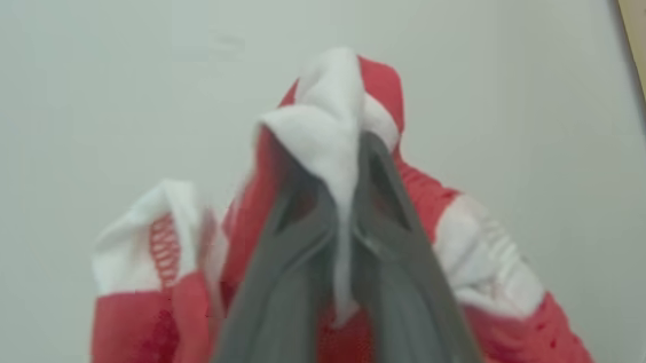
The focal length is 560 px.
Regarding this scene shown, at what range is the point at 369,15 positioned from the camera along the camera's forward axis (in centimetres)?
53.6

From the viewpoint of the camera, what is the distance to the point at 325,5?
0.500 meters

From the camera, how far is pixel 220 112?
1.415 feet

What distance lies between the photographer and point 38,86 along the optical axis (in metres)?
0.345

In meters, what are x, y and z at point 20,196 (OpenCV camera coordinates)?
(-0.188, 0.009, 0.340)

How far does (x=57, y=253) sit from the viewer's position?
1.163 ft

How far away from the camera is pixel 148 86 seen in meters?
0.393

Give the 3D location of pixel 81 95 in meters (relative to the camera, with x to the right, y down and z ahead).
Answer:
(-0.161, -0.058, 0.363)

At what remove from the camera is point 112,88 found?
1.232 ft

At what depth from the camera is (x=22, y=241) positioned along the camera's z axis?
341mm

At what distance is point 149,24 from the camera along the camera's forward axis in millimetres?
392
